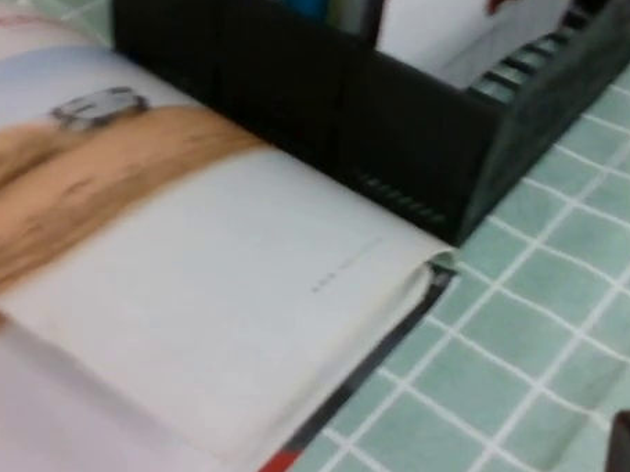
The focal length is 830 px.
What distance separates the point at (434, 183) from the camera? Give it in centimeters. Just the number.
Answer: 39.0
What distance separates the green checked cloth at (546, 355) from the camera? Give it in centimeters. Just the number.
Answer: 38.6
What distance separates the black holder at (423, 144) from the camera? Give it in centimeters. Just the number.
Answer: 38.1
